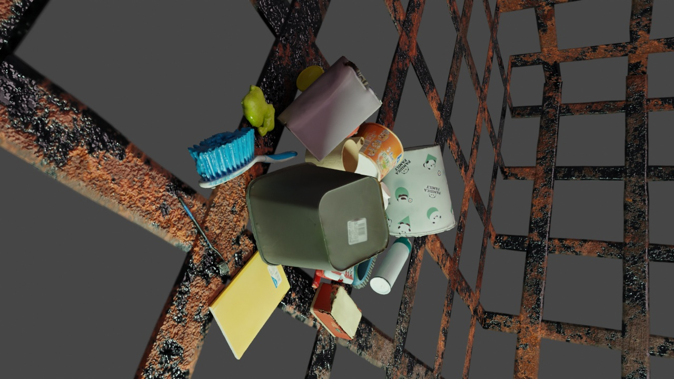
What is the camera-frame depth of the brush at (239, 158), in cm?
94.3
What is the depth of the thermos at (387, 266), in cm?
153.8
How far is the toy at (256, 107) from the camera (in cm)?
97.0
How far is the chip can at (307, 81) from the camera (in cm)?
117.3
